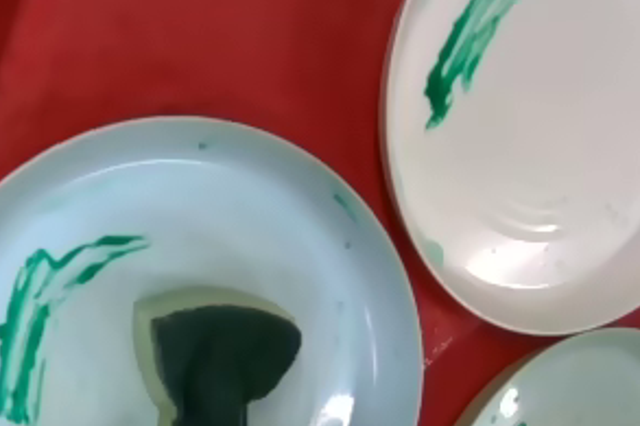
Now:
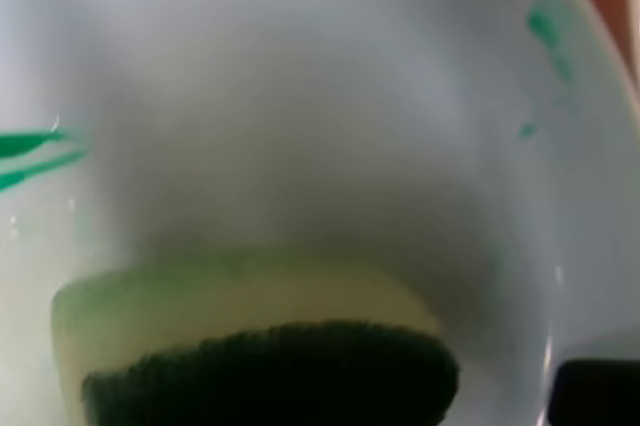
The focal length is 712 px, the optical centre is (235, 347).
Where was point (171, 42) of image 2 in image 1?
[187, 203]
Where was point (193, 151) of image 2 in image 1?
[194, 247]
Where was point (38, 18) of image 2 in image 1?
[136, 192]
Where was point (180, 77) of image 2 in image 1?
[189, 216]
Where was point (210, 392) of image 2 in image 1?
[202, 328]
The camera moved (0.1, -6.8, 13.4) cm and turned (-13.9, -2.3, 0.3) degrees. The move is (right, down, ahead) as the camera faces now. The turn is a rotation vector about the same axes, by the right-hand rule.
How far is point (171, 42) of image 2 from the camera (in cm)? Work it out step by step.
Match in image 1: (187, 203)
Lens distortion: small
Corrected for the turn = (187, 203) rotated by (13.9, 2.3, -0.3) degrees = (212, 11)
Shift in x = 212 − 171 = 41 px
Pixels from centre = 212 − 235 = -23 px
Depth = (focal length × move right − pixels from centre × move ahead) ÷ shift = (712 × 0.1 − (-23) × 13.4) ÷ 41 = (71.2 − (-308.2)) ÷ 41 = 379.4 ÷ 41 = 9.3 cm
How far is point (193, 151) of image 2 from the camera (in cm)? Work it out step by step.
Match in image 1: (194, 247)
Lens distortion: small
Corrected for the turn = (194, 247) rotated by (13.9, 2.3, -0.3) degrees = (220, 61)
Shift in y = 61 − 151 = -90 px
Pixels from centre = 61 − 347 = -286 px
Depth = (focal length × move down − pixels from centre × move ahead) ÷ shift = (712 × (-6.8) − (-286) × 13.4) ÷ (-90) = (-4841.6 − (-3832.4)) ÷ (-90) = -1009.2 ÷ (-90) = 11.2 cm
